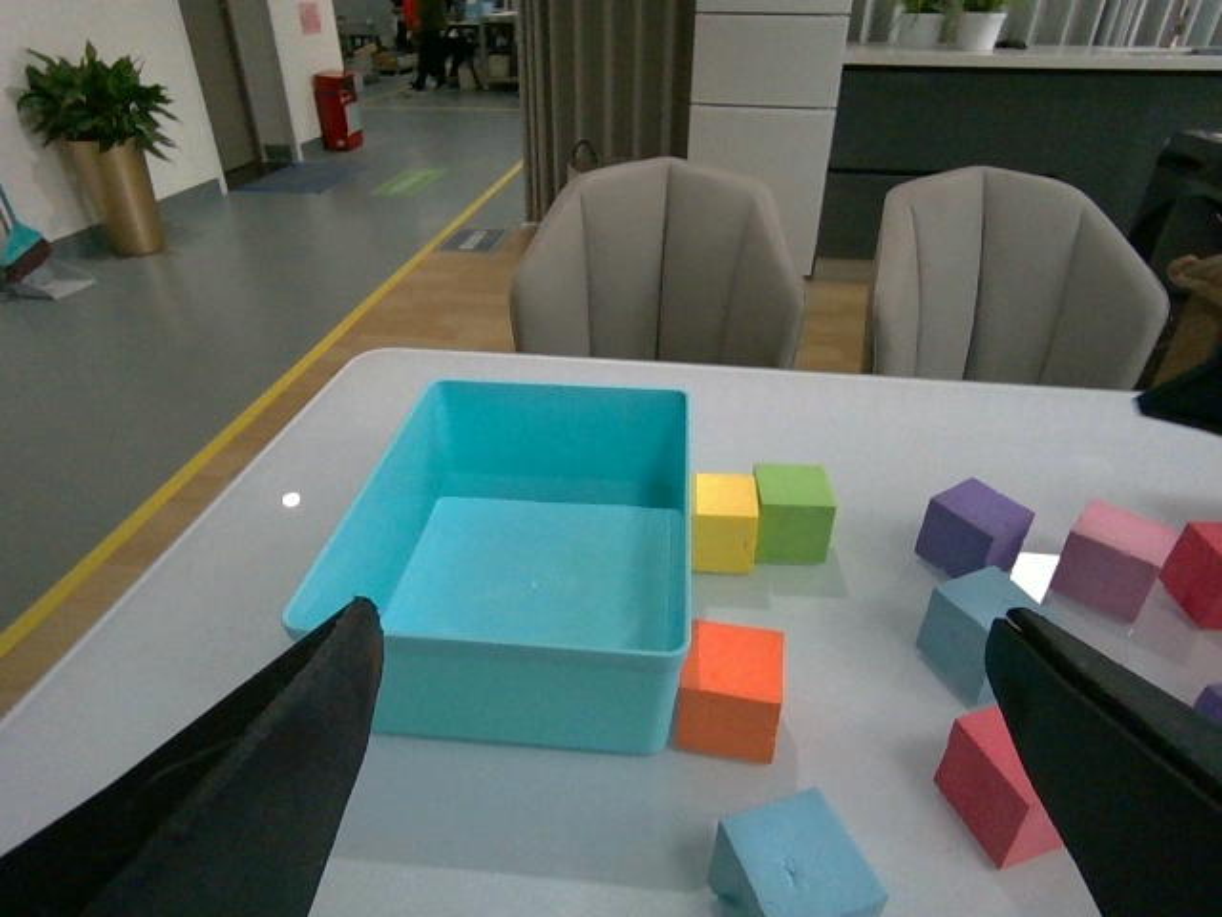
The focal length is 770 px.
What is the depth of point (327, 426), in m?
0.85
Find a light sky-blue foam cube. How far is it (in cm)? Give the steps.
Position in the image: (787, 860)
Opposite edges: (713, 853), (860, 853)
Span in pixels = 860 - 713 = 147 px
Physical span ≈ 7.1 cm
Distance = focal length × physical span / span in pixels = 770 × 7.1 / 147 = 37.2 cm
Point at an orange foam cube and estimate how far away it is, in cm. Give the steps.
Position in the image: (732, 682)
Opposite edges: (722, 755), (740, 624)
Span in pixels = √((740 - 722)² + (755 - 624)²) = 132 px
Physical span ≈ 8.1 cm
Distance = focal length × physical span / span in pixels = 770 × 8.1 / 132 = 47.2 cm
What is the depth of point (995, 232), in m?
1.09
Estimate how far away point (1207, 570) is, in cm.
57.2
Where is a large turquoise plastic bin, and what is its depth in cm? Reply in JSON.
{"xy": [516, 539], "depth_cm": 66.3}
